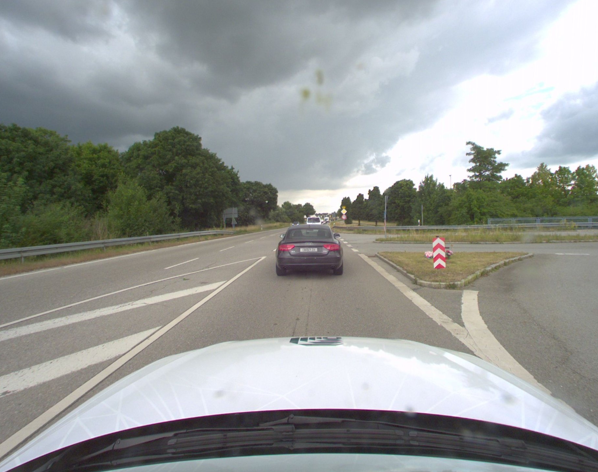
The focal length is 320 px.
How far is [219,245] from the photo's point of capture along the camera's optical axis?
66.6 feet

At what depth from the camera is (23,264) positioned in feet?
35.5

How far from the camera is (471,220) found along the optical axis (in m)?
33.3

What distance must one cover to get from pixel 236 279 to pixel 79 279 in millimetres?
4295

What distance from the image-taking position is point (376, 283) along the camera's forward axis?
737 cm

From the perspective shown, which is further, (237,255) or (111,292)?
(237,255)

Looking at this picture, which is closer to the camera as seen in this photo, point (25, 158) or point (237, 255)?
point (237, 255)

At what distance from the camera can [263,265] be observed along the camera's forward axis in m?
11.0

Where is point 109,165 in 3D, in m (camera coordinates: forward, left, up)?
(36.99, 21.77, 8.12)

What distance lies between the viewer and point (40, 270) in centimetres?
1076

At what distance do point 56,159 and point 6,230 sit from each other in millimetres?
19403

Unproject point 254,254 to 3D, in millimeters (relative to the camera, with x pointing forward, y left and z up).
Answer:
(14539, 1984, -816)

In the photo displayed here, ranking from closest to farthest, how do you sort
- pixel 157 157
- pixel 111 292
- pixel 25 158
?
pixel 111 292 → pixel 25 158 → pixel 157 157

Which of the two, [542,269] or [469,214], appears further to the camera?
[469,214]

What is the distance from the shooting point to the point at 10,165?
2473cm

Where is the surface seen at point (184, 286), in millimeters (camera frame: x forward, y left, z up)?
(7580, 2650, -1154)

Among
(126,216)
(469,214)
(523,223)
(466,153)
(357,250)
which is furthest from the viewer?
(466,153)

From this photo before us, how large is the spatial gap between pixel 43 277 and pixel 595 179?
62170mm

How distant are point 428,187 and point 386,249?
4039 cm

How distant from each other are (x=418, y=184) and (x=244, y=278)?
49.3 m

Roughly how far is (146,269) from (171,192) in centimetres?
2296

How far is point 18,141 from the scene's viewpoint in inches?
1042

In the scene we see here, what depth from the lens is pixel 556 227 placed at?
27.3 metres
